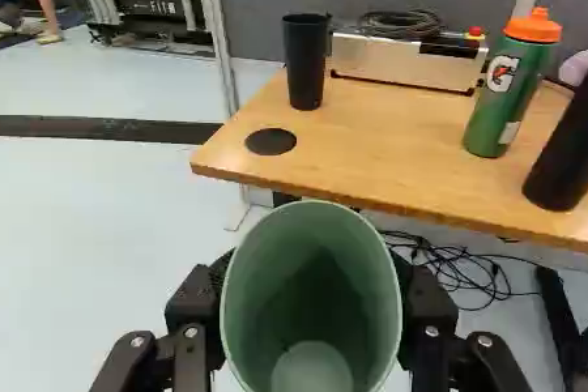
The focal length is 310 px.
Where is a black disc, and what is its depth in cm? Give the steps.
Location: (268, 143)
Endpoints: (246, 141), (295, 141)
Span in pixels = 295 − 246 = 49 px
Actual span ≈ 9.0 cm
Distance = focal length × actual span / span in pixels = 310 × 9.0 / 49 = 56.9 cm
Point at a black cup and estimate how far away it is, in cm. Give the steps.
Location: (306, 29)
Endpoints: (286, 62), (324, 62)
Span in pixels = 324 − 286 = 38 px
Actual span ≈ 7.2 cm
Distance = focal length × actual span / span in pixels = 310 × 7.2 / 38 = 58.7 cm
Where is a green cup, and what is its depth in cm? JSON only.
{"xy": [311, 320], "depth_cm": 21.3}
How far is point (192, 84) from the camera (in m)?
2.523
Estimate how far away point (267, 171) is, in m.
0.497
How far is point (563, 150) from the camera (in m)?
0.390
